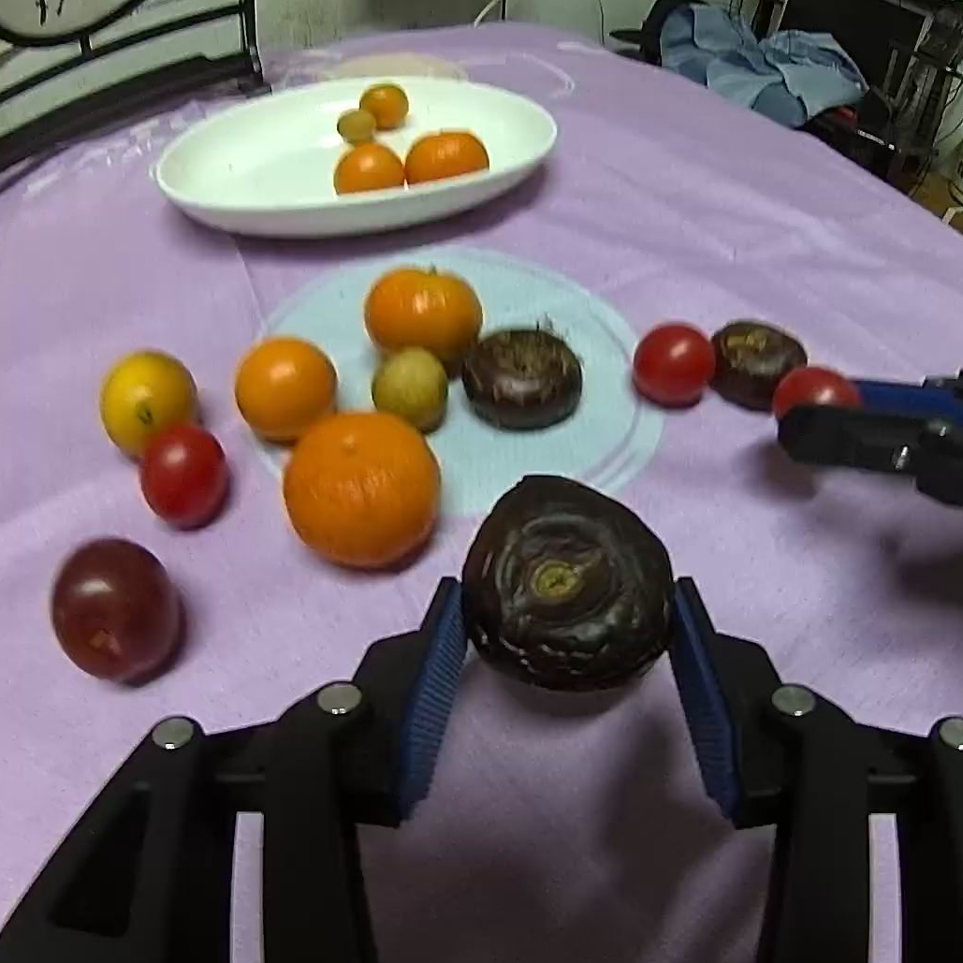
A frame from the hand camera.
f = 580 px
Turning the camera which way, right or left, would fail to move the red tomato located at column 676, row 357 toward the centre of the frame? left
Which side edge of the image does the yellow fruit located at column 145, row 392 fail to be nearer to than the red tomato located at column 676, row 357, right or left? right
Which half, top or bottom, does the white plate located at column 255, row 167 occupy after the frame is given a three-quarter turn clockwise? bottom
